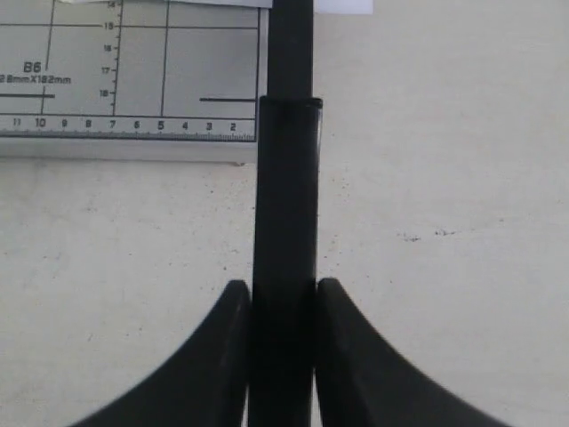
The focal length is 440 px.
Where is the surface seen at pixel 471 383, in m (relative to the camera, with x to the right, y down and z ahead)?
(0.086, 0.086, 0.202)

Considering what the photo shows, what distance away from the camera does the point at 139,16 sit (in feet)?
0.62

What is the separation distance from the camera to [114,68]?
0.19m

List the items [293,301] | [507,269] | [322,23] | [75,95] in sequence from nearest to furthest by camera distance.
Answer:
1. [293,301]
2. [75,95]
3. [507,269]
4. [322,23]

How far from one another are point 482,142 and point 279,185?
0.15 metres

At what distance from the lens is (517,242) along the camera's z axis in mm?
211

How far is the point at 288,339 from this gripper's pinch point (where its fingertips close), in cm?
2.6

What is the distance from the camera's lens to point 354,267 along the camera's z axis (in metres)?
0.21

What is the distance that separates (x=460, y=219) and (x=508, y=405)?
8.6cm

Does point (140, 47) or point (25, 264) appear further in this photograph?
point (25, 264)

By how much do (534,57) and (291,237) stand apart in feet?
0.63

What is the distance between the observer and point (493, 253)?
0.689 ft

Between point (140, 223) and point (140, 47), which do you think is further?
point (140, 223)

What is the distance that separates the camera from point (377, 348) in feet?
0.26

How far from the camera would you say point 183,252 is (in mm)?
213

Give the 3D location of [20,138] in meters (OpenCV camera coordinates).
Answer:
(-0.110, -0.023, 0.185)

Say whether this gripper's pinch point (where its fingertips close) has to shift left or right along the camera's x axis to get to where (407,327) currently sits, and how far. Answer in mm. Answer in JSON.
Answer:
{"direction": "right", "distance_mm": 59}

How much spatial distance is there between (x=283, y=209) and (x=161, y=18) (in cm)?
12.7

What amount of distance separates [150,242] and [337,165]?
99mm

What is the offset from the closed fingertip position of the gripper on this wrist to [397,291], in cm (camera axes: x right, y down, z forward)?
(5.5, 1.4, 8.8)

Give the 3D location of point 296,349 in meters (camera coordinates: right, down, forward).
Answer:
(0.002, 0.029, 0.082)

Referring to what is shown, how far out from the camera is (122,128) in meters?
0.18

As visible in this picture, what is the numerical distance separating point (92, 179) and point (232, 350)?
0.545 feet

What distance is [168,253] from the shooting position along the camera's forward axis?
0.21 metres

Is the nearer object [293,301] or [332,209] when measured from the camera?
[293,301]

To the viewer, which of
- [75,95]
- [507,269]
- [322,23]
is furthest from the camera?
[322,23]

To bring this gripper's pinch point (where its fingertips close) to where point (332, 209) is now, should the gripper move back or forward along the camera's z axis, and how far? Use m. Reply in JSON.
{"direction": "forward", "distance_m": 0.095}
